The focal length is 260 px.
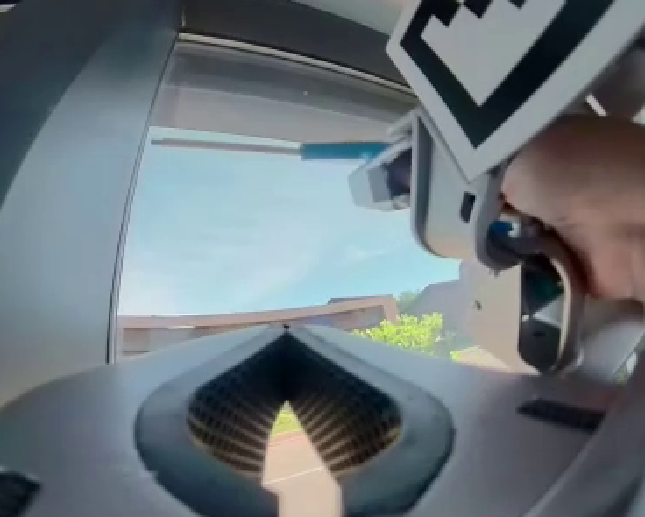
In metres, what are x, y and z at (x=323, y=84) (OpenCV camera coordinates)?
(0.009, -0.311, 0.408)

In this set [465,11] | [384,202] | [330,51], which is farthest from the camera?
[330,51]

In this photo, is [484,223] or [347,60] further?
[347,60]

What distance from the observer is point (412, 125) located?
91 millimetres

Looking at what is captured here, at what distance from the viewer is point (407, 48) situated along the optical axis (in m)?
0.075

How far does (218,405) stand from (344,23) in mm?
513

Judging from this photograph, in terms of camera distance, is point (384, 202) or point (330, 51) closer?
point (384, 202)

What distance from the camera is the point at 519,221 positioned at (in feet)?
0.342

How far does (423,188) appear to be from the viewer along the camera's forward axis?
0.097m

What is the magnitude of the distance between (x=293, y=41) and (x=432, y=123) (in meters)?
0.383

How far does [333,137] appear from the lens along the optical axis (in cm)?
56.2

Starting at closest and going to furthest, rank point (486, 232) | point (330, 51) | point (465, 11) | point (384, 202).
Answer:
point (465, 11) < point (486, 232) < point (384, 202) < point (330, 51)

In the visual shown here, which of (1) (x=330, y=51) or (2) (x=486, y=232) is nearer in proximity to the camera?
(2) (x=486, y=232)

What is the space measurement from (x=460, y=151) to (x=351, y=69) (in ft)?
1.431

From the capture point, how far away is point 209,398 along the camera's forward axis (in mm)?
70

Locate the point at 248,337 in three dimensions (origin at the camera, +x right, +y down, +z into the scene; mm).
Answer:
(-28, 31, 100)

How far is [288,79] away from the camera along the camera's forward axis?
1.248 ft

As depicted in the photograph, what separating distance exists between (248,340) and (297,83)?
0.449 metres

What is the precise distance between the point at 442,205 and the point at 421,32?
6.2 centimetres

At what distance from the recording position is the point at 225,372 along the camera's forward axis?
7.7cm

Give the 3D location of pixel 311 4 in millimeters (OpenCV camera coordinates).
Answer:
(-6, -399, 296)

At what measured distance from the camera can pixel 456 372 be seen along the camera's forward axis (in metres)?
0.078

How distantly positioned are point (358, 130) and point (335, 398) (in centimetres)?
60.0
